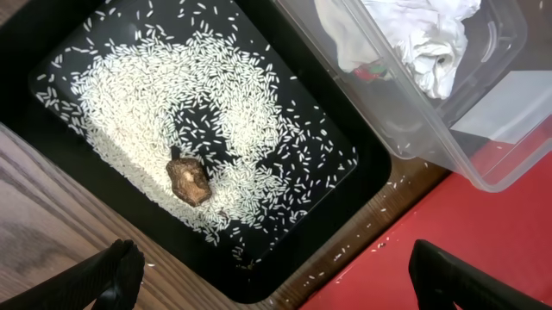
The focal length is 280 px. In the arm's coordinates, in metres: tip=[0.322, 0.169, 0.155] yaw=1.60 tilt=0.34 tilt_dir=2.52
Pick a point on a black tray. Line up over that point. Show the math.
Black tray: at (45, 21)
Spot straight below the gripper: (237, 159)
Gap right in the image ≈ -0.128 m
Gap up in the image ≈ 0.104 m
Image right, in the arm's axes = (cos(yaw), sin(yaw)) = (cos(1.60), sin(1.60)) = (-0.029, 1.000)
Image up, in the arm's axes = (-sin(yaw), cos(yaw)) = (-1.000, -0.029)
Move = gap right * image right + gap up * image up = -0.128 * (-0.029, 1.000) + 0.104 * (-1.000, -0.029) = (-0.100, -0.131) m
New position = tip + move = (0.322, 0.169) + (-0.100, -0.131) = (0.222, 0.038) m
Distance to move = sqrt((-0.100)^2 + (-0.131)^2) = 0.165 m
Already lined up (within 0.02 m)? 0.165 >= 0.02, so no
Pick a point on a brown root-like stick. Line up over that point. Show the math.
Brown root-like stick: at (185, 169)
Spot straight below the gripper: (237, 159)
Gap right in the image ≈ -0.044 m
Gap up in the image ≈ -0.002 m
Image right, in the arm's axes = (cos(yaw), sin(yaw)) = (cos(1.60), sin(1.60)) = (-0.029, 1.000)
Image up, in the arm's axes = (-sin(yaw), cos(yaw)) = (-1.000, -0.029)
Move = gap right * image right + gap up * image up = -0.044 * (-0.029, 1.000) + (-0.002) * (-1.000, -0.029) = (0.003, -0.044) m
New position = tip + move = (0.322, 0.169) + (0.003, -0.044) = (0.325, 0.125) m
Distance to move = sqrt(0.003^2 + (-0.044)^2) = 0.044 m
Already lined up (within 0.02 m)? 0.044 >= 0.02, so no
